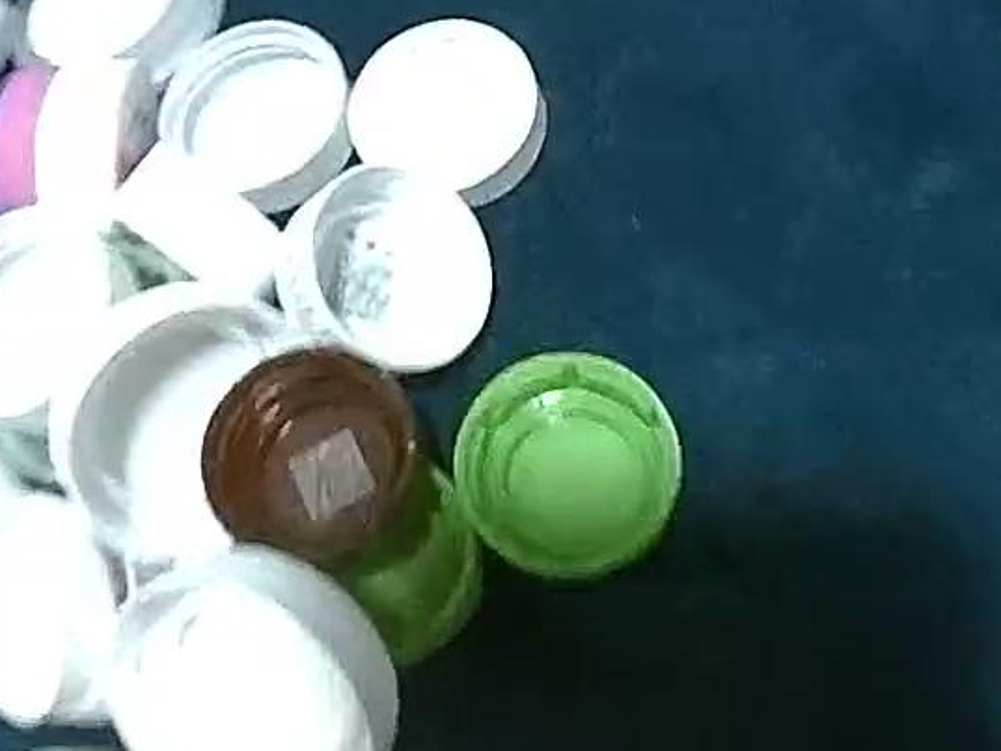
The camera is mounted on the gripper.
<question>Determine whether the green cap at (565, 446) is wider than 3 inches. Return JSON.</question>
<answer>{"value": false}</answer>
